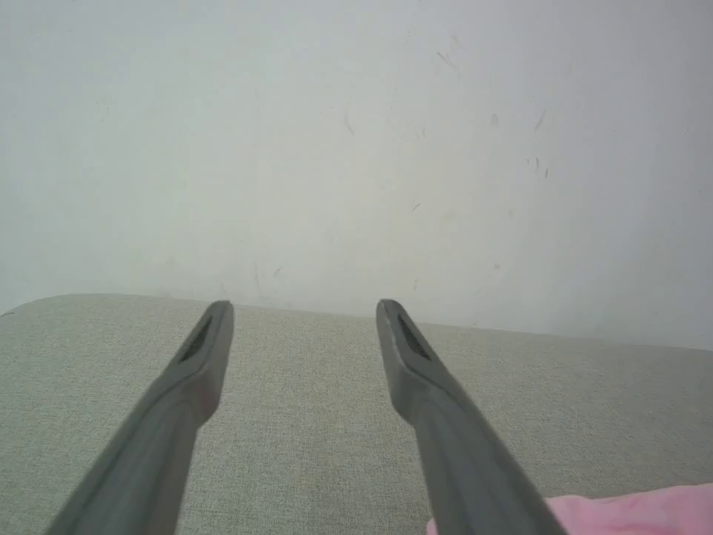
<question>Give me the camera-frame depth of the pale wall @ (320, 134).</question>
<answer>roughly 0.498 m</answer>
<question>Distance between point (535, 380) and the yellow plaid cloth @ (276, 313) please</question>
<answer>I don't see the yellow plaid cloth anywhere in the frame.</answer>
